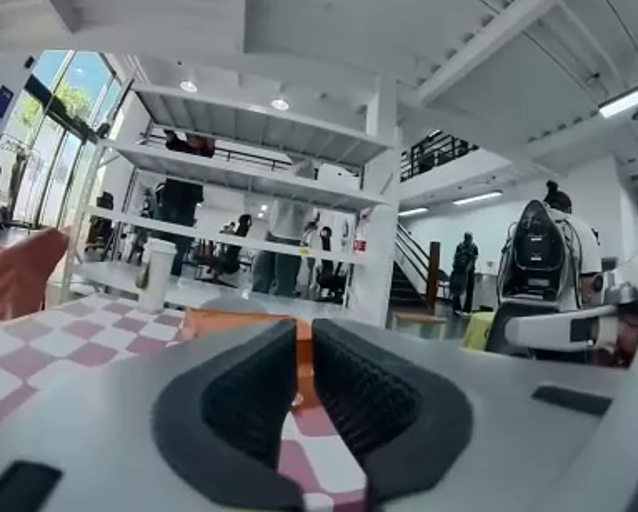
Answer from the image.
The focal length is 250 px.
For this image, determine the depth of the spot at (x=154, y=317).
I'd estimate 0.58 m.
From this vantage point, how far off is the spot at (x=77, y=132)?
3.62 m or so.
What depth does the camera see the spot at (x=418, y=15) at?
1.34 m from the camera.
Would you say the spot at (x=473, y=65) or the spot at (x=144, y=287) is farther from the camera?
Probably the spot at (x=473, y=65).
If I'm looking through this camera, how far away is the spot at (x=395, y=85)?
Looks like 2.14 m.
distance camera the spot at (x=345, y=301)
About 2.18 m from the camera.
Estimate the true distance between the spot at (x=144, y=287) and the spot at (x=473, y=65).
That's roughly 2.67 m.
